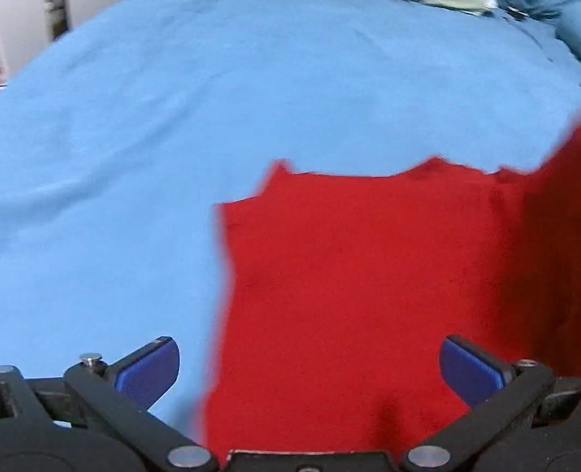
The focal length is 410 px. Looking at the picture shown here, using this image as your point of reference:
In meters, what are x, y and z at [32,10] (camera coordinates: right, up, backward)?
(-0.519, 0.451, -0.590)

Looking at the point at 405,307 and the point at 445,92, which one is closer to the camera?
the point at 405,307

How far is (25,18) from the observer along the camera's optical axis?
0.574 meters

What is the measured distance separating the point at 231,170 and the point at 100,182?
0.114 m

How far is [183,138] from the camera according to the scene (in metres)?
0.366

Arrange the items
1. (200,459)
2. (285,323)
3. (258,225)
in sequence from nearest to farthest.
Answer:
(200,459), (285,323), (258,225)

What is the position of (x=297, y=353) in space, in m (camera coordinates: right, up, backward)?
(0.003, -0.067, -0.227)

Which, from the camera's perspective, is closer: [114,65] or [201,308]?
[201,308]

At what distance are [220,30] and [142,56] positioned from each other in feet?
0.492

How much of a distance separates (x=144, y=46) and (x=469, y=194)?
0.476 metres

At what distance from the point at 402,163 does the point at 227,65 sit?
0.265 m

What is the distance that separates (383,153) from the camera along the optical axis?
38.0cm

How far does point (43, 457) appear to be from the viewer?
0.053m

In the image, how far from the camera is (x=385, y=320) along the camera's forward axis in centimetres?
24.8

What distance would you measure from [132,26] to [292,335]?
0.582 m

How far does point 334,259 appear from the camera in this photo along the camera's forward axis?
0.914ft

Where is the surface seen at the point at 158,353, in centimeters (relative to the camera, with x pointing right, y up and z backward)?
(-4.3, -3.8, -12.2)

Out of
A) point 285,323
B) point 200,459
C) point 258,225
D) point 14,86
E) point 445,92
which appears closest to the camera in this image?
point 200,459

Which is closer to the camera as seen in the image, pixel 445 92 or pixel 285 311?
pixel 285 311

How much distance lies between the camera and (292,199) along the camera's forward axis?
0.317 meters

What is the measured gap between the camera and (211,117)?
0.394 m

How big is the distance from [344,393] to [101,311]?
6.22 inches

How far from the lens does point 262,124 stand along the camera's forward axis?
393mm
